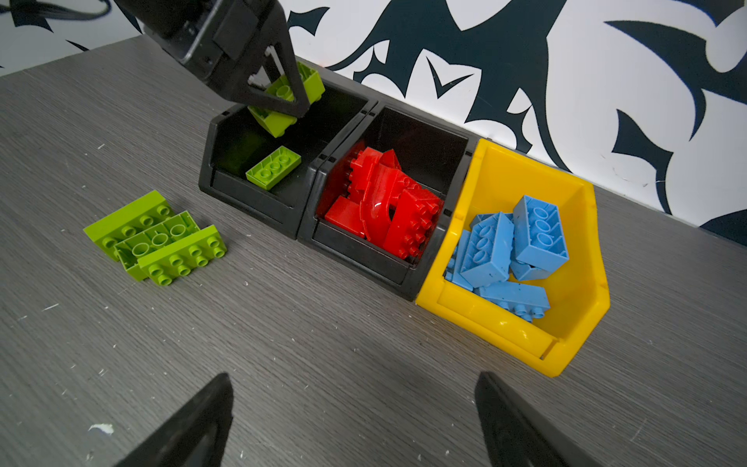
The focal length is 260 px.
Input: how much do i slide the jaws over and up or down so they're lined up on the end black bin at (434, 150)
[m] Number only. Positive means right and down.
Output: 0.08, -0.03
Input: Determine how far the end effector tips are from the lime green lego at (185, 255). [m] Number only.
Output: 0.21
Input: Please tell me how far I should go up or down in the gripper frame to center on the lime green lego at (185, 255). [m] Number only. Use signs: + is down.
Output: 0.03
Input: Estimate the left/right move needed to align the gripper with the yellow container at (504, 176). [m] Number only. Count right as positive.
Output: 0.15
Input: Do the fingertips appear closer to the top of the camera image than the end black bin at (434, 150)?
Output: no
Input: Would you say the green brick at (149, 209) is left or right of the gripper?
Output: left
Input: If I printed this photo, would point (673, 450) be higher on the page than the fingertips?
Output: no
